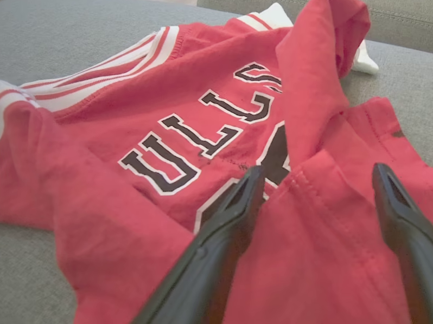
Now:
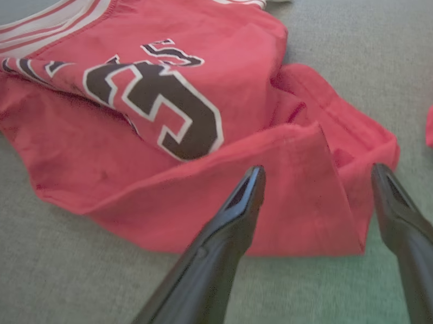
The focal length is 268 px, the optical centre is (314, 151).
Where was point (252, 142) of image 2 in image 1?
moved
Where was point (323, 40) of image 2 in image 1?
out of view
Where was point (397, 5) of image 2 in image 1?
out of view
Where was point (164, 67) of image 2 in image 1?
moved
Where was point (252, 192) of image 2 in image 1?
on the gripper
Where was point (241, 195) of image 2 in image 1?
on the gripper
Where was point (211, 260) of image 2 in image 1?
on the gripper
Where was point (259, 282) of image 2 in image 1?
out of view
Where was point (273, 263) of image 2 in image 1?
out of view
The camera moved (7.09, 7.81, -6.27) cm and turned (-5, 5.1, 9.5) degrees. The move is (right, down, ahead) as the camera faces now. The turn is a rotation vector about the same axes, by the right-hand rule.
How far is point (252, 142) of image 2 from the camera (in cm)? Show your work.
Match in image 1: it moved, so can't triangulate
Estimated depth ≈ 11.9 cm
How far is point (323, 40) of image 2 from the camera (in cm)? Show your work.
Match in image 1: out of view, so can't triangulate
Estimated depth ≈ 23.7 cm
